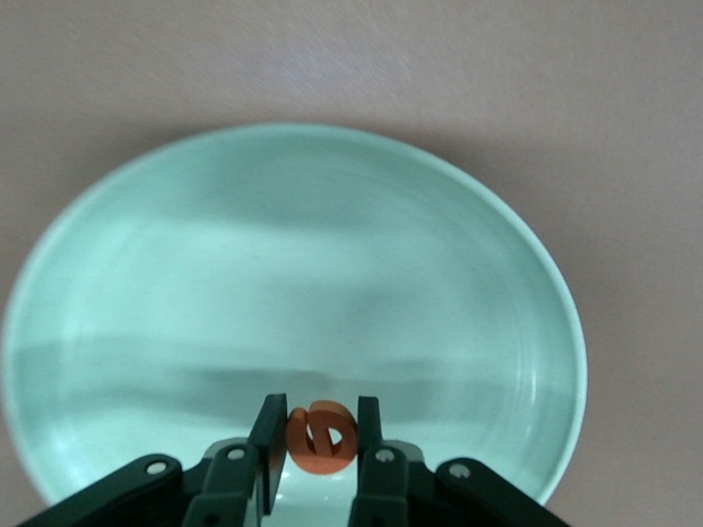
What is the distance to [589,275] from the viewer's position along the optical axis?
0.164m

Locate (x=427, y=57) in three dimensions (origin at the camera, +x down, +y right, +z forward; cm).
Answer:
(-6.6, 2.5, 14.0)

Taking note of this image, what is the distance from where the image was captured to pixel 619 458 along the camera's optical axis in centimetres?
19.0

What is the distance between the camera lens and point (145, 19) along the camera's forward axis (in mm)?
136

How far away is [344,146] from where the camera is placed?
0.447ft

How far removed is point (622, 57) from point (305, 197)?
0.113m

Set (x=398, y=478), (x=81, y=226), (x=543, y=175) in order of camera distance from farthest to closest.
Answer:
(x=543, y=175) → (x=81, y=226) → (x=398, y=478)

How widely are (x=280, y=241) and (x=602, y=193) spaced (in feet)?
0.379

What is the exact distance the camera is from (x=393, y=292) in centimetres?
16.1

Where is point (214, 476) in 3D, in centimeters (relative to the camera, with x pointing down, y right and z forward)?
(5.4, -3.5, 10.9)

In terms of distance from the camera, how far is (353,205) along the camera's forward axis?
0.150 metres

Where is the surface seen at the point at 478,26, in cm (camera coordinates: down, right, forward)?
(-7.5, 4.0, 13.7)

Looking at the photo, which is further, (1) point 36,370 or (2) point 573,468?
(2) point 573,468

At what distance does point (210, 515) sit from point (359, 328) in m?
0.087

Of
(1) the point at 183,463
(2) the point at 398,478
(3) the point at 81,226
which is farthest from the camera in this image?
(1) the point at 183,463

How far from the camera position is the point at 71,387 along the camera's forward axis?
0.525 ft

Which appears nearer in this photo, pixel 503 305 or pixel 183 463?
pixel 503 305

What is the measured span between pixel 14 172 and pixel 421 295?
149mm

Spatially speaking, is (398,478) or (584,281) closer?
(398,478)

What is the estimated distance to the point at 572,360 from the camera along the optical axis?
148 mm

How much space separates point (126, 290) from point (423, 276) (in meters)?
0.107

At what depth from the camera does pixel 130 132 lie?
0.480 feet
